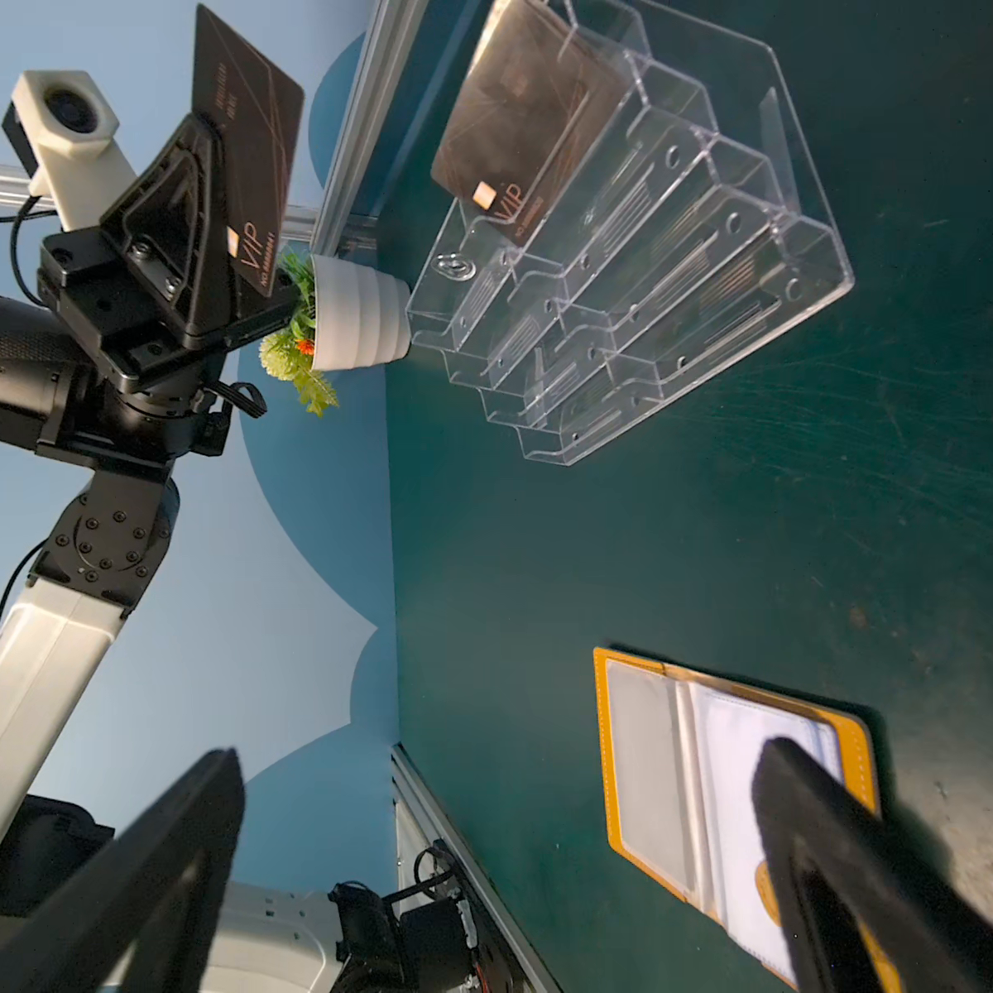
**If a perception system reported the black card near (244, 94)'s side relative to the gripper in the camera view without error, which side would it report, left or right?**
Left.

**Which direction, right or left from the camera's perspective, does the black card near (244, 94) travel if someone pushes it directly away from the dark credit card near (542, 91)?**
Left.

